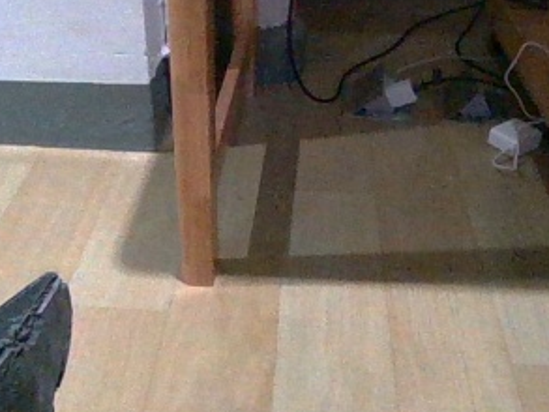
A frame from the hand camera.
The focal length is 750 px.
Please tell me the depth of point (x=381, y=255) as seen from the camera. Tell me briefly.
Close to 90.5 cm.
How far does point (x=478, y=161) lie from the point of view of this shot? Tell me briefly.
It's roughly 107.9 cm from the lens.
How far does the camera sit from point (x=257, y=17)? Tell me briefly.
It's about 123.2 cm away.
